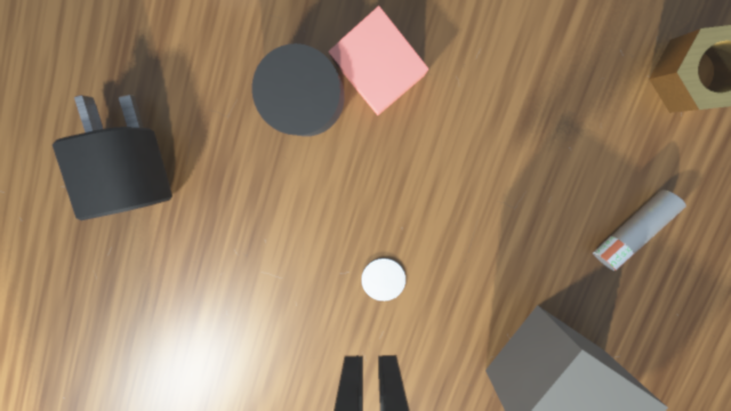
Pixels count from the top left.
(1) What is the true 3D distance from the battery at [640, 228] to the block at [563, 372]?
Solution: Roughly 9.0 centimetres
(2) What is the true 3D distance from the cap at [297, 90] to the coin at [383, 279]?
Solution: Roughly 11.6 centimetres
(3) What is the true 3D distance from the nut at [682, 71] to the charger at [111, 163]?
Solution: Roughly 28.1 centimetres
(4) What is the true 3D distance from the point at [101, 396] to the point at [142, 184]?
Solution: Roughly 15.5 centimetres
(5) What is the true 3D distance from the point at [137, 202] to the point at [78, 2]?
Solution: Roughly 12.0 centimetres
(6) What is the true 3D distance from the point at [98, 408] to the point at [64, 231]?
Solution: Roughly 11.7 centimetres
